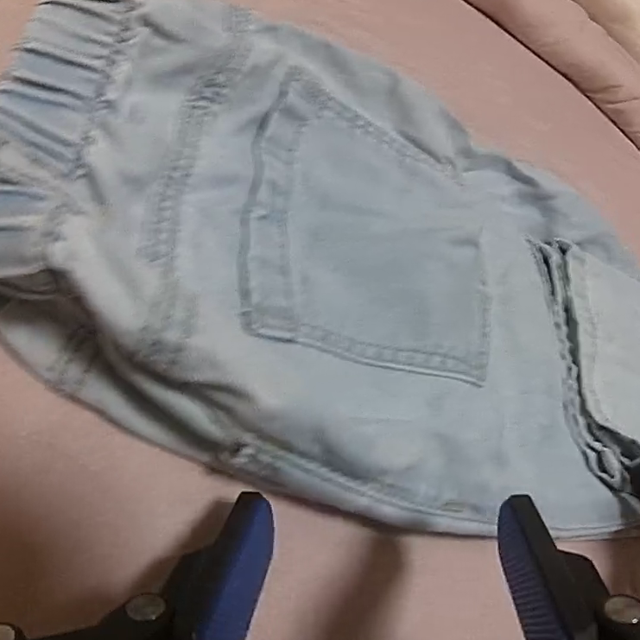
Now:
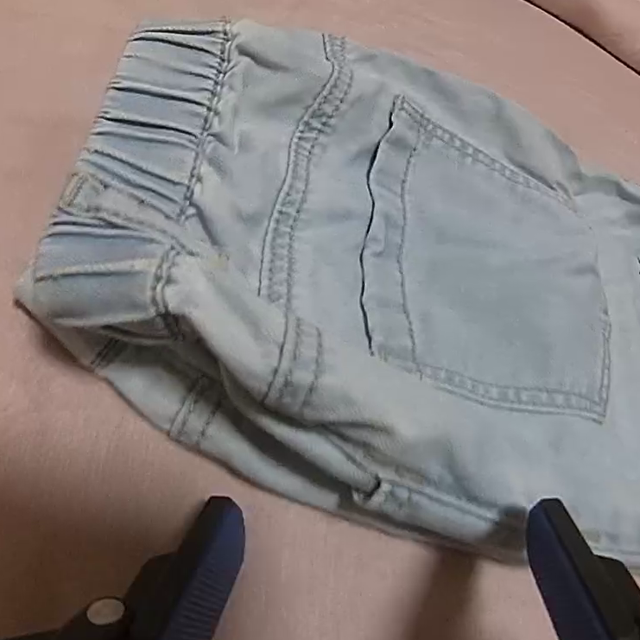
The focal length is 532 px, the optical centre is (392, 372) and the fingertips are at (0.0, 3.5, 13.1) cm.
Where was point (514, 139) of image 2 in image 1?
[406, 114]
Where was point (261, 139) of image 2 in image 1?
[151, 106]
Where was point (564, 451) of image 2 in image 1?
[438, 411]
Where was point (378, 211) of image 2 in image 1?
[265, 177]
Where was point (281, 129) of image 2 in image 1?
[172, 98]
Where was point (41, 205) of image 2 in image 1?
out of view
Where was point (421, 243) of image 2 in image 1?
[306, 209]
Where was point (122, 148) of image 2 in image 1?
[22, 107]
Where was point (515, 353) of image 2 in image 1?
[393, 316]
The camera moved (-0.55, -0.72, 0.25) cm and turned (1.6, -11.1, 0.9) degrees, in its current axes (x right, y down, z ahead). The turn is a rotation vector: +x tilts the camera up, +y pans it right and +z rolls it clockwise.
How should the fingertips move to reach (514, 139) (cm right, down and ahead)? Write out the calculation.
In image 1: (406, 114)
Lens distortion: too large to triangulate
Estimated depth ≈ 19.4 cm
Right of the camera ≈ 4.9 cm
Down from the camera ≈ -9.3 cm
Offset = (right, down, depth) - fingertips = (4.9, -9.3, 19.4) - (0.0, 3.5, 13.1) = (4.9, -12.8, 6.3) cm
Between the fingers? no
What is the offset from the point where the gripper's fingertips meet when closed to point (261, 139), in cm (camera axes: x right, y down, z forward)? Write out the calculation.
In image 1: (151, 106)
Lens distortion: too large to triangulate
Estimated depth ≈ 14.0 cm
Right of the camera ≈ -3.8 cm
Down from the camera ≈ -6.7 cm
Offset = (right, down, depth) - fingertips = (-3.8, -6.7, 14.0) - (0.0, 3.5, 13.1) = (-3.8, -10.2, 0.9) cm
Between the fingers? no
